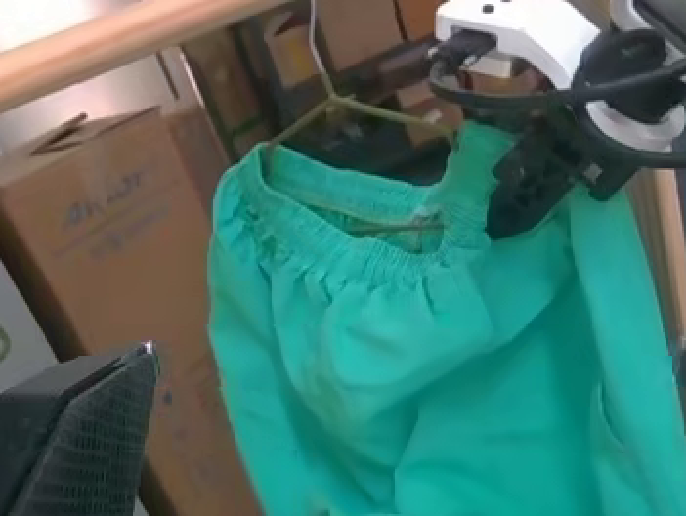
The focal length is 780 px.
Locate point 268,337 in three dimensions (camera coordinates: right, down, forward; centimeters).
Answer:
(-4.5, 4.9, 47.2)

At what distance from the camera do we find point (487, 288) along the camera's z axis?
39.2cm

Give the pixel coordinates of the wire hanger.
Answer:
[331, 96]

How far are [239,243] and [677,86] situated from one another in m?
0.253

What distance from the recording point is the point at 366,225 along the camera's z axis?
42.9 cm

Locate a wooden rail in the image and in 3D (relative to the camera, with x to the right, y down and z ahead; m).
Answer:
(128, 30), at (-0.104, -0.111, 0.381)

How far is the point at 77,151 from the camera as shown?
41.03 inches

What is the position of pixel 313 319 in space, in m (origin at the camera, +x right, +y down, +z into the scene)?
(-0.016, 0.035, 0.437)

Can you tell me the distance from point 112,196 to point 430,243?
0.772m

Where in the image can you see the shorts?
[468, 393]

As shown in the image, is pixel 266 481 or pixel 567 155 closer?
pixel 567 155

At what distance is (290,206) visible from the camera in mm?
437

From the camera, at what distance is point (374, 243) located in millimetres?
413

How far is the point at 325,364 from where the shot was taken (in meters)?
0.419

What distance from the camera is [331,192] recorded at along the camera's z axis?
441 mm

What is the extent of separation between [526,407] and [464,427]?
3.7 cm

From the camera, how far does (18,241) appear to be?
98.3 centimetres

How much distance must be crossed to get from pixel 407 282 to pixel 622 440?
132 mm

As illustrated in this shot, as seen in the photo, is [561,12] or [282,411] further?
[282,411]
